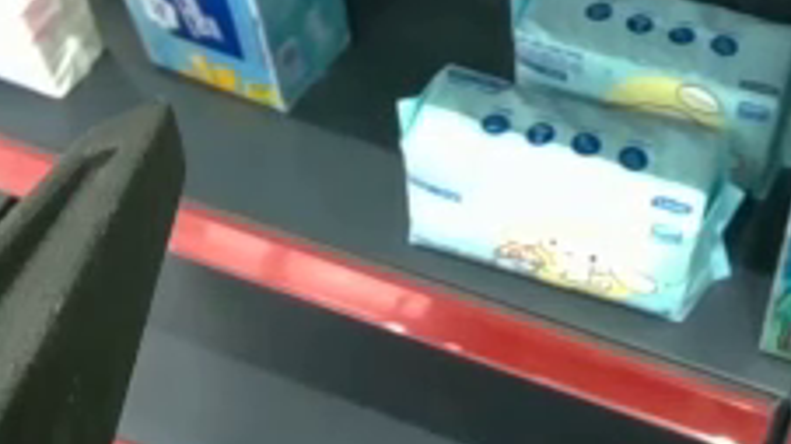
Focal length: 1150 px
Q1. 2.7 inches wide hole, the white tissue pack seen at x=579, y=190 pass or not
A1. no

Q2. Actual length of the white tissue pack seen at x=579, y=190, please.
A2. 8.0 inches

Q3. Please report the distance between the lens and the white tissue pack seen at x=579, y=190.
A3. 27.3 inches

